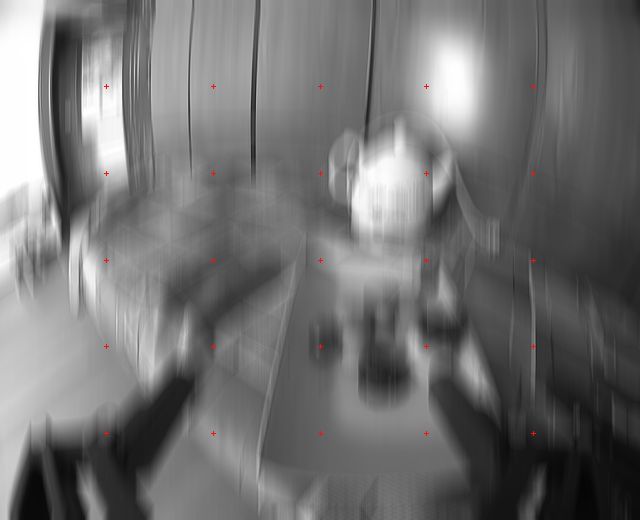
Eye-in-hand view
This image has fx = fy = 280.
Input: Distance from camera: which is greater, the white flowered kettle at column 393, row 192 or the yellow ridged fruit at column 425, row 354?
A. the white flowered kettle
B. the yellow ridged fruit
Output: A
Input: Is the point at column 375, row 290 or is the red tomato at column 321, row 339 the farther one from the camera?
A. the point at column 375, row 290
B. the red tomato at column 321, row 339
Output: A
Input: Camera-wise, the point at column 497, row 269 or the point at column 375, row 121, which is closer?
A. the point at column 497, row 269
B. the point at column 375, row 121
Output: A
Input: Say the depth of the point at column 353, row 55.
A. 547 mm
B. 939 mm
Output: A
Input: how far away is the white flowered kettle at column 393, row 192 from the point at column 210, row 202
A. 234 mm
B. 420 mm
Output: B
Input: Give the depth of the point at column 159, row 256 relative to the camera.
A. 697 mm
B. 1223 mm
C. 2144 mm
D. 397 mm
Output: D
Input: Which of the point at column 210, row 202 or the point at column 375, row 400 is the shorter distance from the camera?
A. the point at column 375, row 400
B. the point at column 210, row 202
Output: A
